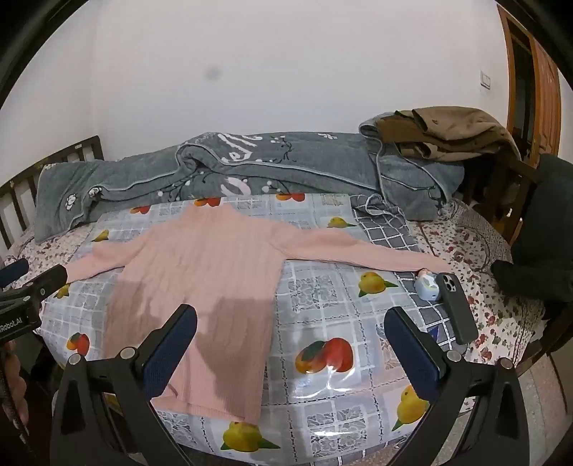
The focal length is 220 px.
- pixel column 208, row 231 camera distance: 52.1 cm
- shallower of pixel column 133, row 109 and pixel column 368, row 231: Pixel column 368, row 231
- closer one (pixel column 305, row 74, pixel column 345, row 302): Pixel column 345, row 302
- pixel column 316, row 144 / pixel column 368, row 231 distance: 38.0 cm
